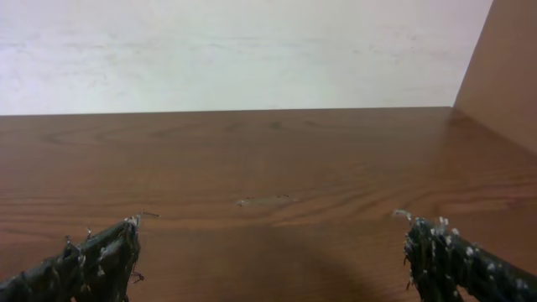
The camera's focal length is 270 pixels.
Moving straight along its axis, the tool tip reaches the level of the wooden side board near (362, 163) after 33.4 cm.
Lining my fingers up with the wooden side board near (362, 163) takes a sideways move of 16.0 cm right.
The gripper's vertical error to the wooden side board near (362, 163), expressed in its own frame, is 13.8 cm down.
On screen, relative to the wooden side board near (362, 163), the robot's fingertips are lower.
